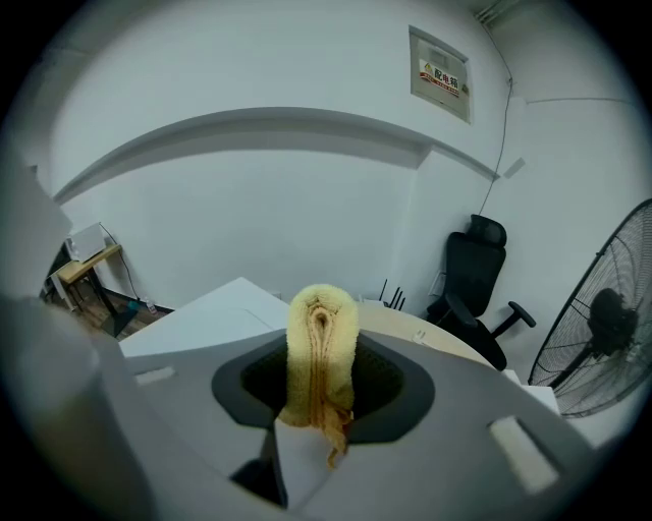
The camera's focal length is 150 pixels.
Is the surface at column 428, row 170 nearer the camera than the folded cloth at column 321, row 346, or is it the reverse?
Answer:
the folded cloth at column 321, row 346
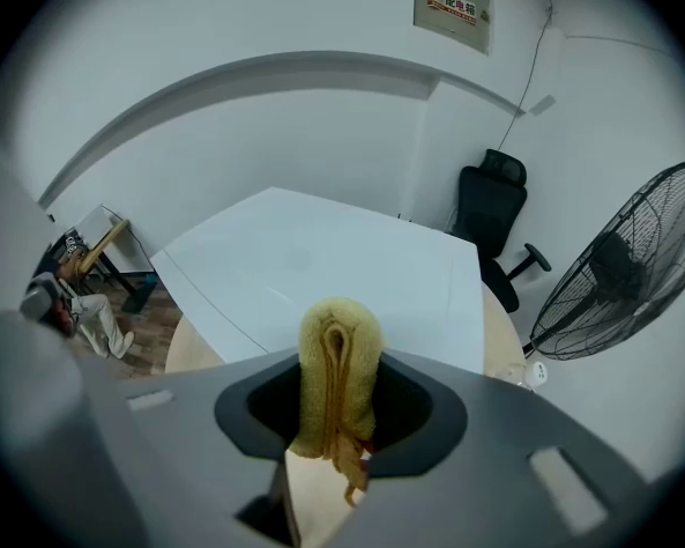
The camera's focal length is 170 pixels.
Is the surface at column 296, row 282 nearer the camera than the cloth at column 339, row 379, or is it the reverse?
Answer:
the cloth at column 339, row 379
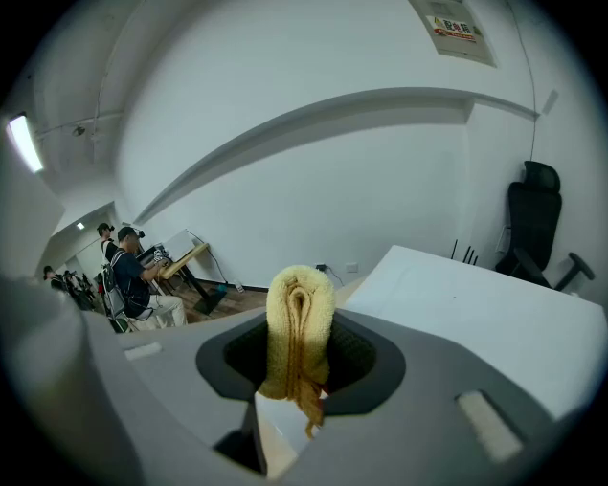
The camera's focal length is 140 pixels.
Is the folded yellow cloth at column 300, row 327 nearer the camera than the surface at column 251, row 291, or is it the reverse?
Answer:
the folded yellow cloth at column 300, row 327
